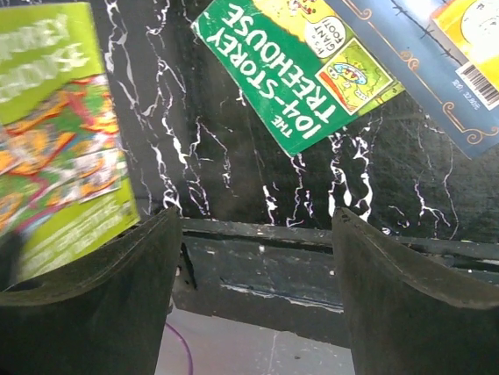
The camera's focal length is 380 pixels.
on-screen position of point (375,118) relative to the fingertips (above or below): above
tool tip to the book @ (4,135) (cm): 19.5
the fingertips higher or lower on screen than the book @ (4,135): lower
